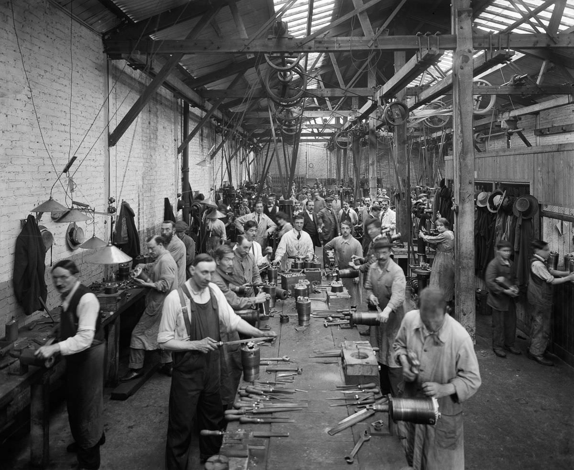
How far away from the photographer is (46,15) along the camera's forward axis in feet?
20.5

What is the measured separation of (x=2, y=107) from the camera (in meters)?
5.38

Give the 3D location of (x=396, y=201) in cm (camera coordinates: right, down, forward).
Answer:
(253, -77, 1120)

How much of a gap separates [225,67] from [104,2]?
5.45 m

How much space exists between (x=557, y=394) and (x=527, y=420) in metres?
0.90

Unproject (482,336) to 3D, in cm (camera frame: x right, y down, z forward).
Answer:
(317, 164, 790)

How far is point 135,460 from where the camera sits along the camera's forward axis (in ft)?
15.1

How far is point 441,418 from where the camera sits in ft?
11.3

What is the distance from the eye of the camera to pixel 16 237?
226 inches

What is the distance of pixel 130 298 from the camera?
22.3ft

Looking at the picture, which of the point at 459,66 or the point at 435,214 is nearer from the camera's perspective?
the point at 459,66

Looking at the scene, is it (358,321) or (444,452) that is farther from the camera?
(358,321)

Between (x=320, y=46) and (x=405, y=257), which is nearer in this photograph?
(x=320, y=46)

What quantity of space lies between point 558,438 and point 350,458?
2999 millimetres

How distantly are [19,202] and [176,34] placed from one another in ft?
16.4

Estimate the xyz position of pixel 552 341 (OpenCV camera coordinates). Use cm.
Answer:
(388, 156, 711)

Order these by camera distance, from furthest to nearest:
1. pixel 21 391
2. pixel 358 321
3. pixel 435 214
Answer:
pixel 435 214
pixel 358 321
pixel 21 391

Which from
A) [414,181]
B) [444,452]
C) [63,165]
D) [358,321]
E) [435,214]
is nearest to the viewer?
[444,452]

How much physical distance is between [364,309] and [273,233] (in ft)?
11.6

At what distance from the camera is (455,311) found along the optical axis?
25.1 ft

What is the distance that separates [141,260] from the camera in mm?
8664

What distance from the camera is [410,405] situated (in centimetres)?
319

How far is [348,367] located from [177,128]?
33.7 feet
